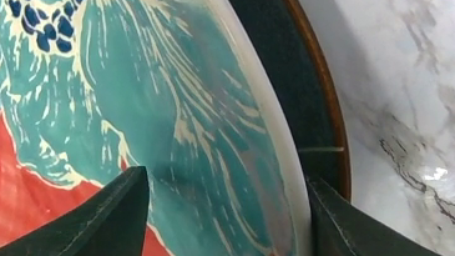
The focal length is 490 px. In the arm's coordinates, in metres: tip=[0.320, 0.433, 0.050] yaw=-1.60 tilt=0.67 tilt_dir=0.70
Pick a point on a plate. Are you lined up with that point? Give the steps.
Plate: pixel (62, 48)
Where the gripper would land if lowered straight down: (219, 178)
Gap right in the picture ≈ -0.066 m
Gap up in the picture ≈ 0.032 m
Picture right, in the arm's axes = (cos(yaw), sin(yaw)) = (cos(-1.60), sin(-1.60)) = (-0.029, -1.000)
Picture up, in the arm's axes = (-sin(yaw), cos(yaw)) = (1.000, -0.029)
Move = gap right · picture right + gap up · picture up = -0.066 · (-0.029, -1.000) + 0.032 · (1.000, -0.029) = (0.034, 0.065) m
Target = tip + move = (0.320, 0.433) + (0.034, 0.065) = (0.354, 0.498) m
Distance to move = √(0.034² + 0.065²) = 0.073 m
Lined up (within 0.02 m)? 0.073 ≥ 0.02, so no
